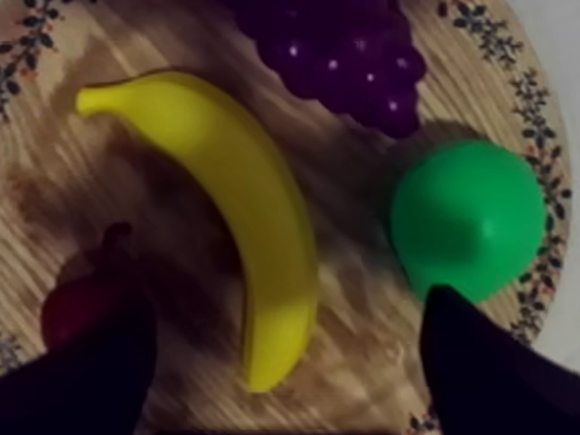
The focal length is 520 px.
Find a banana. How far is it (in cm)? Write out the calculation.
Location: (183, 113)
Edges: (145, 76), (307, 341)
Apparent size = √((307 − 145)² + (341 − 76)²) = 311 px
Physical size ≈ 12.1 cm
Depth = focal length × physical size / apparent size = 520 × 12.1 / 311 = 20.2 cm
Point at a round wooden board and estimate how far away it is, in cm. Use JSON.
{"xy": [44, 175], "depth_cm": 20.1}
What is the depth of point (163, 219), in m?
0.216
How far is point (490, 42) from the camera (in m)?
0.223
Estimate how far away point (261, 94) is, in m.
0.216
